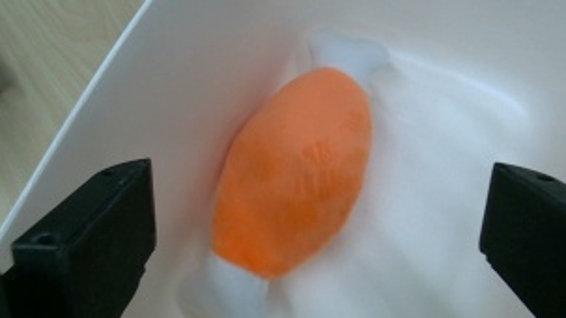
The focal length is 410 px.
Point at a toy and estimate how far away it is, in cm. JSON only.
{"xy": [290, 182], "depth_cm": 20.2}
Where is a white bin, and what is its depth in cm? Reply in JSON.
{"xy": [529, 85], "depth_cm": 26.0}
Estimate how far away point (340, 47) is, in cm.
27.3
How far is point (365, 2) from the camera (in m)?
0.272
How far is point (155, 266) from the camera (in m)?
0.241
